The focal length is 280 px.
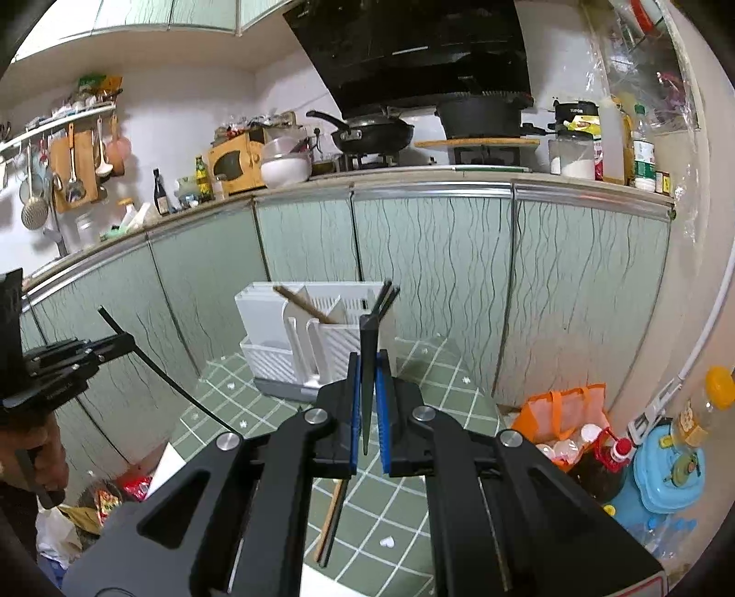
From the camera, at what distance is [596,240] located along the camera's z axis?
18.86 inches

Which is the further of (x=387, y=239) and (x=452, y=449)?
(x=387, y=239)

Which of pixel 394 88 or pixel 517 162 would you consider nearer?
pixel 517 162

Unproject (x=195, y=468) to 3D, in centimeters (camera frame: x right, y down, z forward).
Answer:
(-4.1, 4.2, 4.9)

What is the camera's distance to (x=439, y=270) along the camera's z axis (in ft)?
2.443

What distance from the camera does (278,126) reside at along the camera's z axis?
1.138m

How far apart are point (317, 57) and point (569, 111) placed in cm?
103.8

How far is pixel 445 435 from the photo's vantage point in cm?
6.6

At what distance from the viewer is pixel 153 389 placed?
708mm

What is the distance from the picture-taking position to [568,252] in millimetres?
530

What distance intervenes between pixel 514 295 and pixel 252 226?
0.944m

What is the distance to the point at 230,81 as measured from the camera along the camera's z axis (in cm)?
124.1

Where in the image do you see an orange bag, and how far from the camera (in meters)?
(561,413), 0.512 meters

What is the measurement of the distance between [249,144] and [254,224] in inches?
17.54

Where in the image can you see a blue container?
(666,473)

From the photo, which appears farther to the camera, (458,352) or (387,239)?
(387,239)

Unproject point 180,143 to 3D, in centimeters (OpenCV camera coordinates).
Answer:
(-98.0, -79.5, 110.6)

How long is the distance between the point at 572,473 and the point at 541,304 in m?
0.426

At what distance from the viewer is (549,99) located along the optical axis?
0.757 meters
